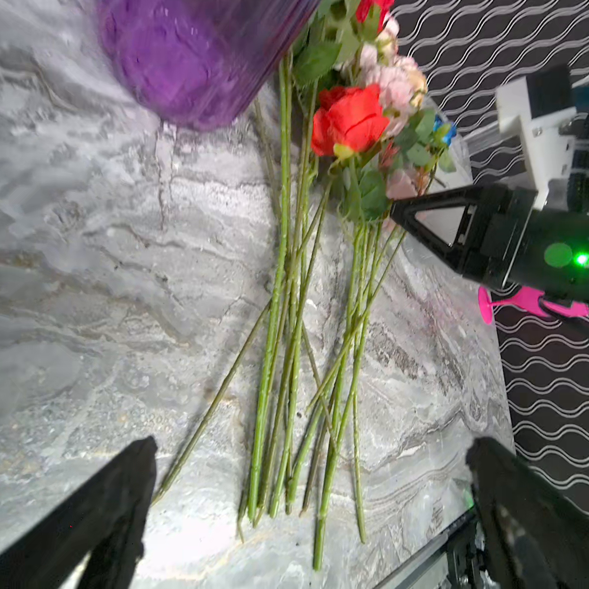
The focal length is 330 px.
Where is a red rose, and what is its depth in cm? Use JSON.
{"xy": [351, 123], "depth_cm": 28.5}
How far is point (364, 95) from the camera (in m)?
0.28
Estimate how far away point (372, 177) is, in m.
0.32
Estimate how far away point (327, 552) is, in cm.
27.3
